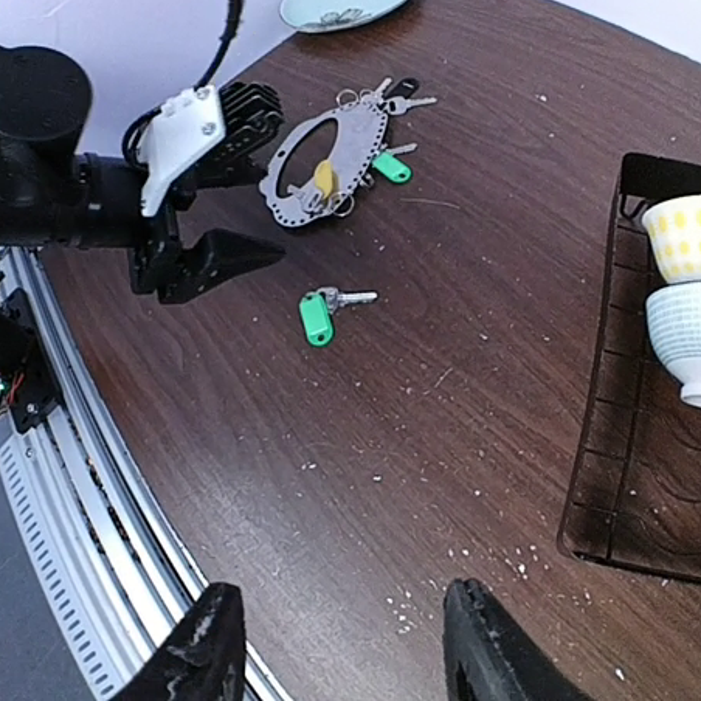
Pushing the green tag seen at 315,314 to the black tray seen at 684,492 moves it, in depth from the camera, closer
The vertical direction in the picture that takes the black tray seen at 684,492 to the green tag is up.
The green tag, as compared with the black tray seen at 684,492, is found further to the left in the image.
